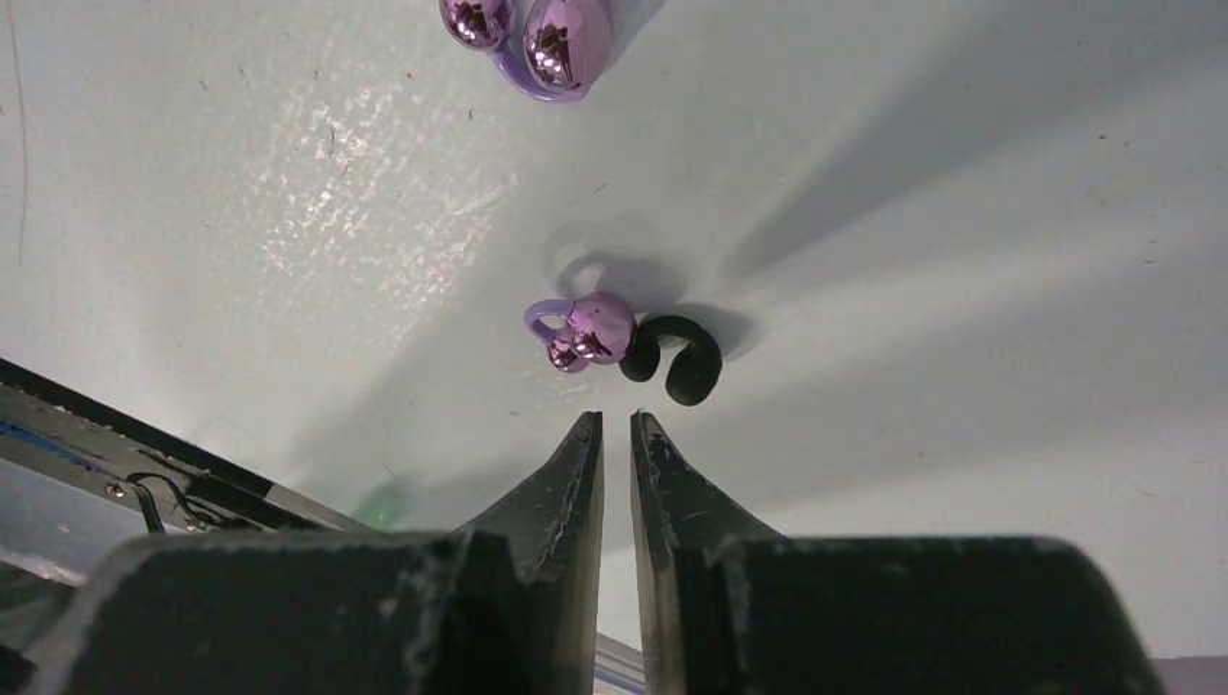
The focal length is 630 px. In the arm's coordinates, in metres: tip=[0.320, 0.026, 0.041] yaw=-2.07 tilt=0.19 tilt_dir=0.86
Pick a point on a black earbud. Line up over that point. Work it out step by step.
Black earbud: pixel (697, 365)
Where the gripper would land: (630, 363)
Offset right in the picture ≈ 0.017 m
Offset up in the picture ≈ 0.001 m
Picture right, in the arm's axes = (cos(yaw), sin(yaw)) = (cos(-2.07), sin(-2.07)) = (-0.479, -0.878)
Picture up, in the arm's axes = (-sin(yaw), cos(yaw)) = (0.878, -0.479)
Move = offset right × picture right + offset up × picture up = 0.017 × (-0.479, -0.878) + 0.001 × (0.878, -0.479) = (-0.007, -0.015) m
Goal = tip + move = (0.320, 0.026) + (-0.007, -0.015) = (0.313, 0.011) m
Distance to move = √((-0.007)² + (-0.015)²) = 0.017 m
Lined up already (within 0.02 m)? 0.017 < 0.02, so yes
